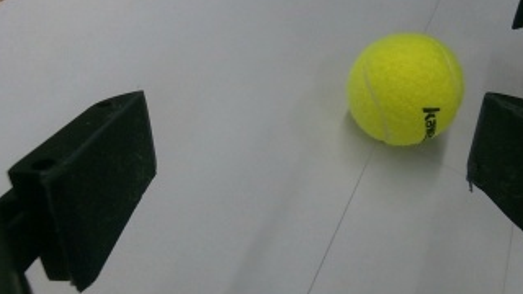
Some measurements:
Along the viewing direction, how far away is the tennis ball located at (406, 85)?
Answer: Maybe 7.3 inches.
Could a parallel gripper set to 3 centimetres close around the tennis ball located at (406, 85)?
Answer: Nope
